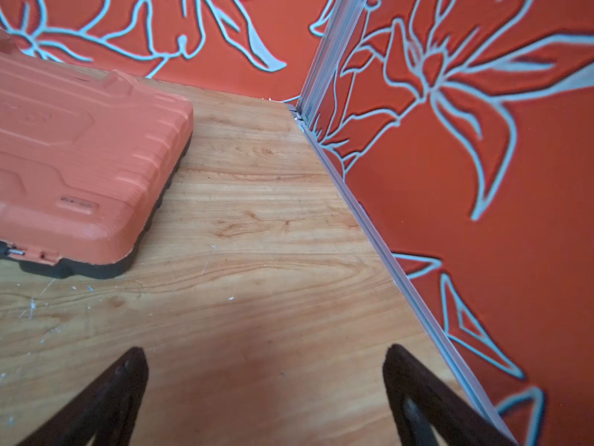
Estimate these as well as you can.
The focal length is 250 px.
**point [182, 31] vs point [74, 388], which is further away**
Point [182, 31]

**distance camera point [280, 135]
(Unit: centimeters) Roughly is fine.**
~40 cm

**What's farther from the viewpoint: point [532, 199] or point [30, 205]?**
Point [532, 199]

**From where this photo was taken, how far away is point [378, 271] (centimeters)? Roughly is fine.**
~29 cm

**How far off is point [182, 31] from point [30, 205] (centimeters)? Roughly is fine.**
~36 cm

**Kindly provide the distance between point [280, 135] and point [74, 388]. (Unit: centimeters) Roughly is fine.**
~36 cm

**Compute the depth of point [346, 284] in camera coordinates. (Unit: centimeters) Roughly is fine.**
~26 cm

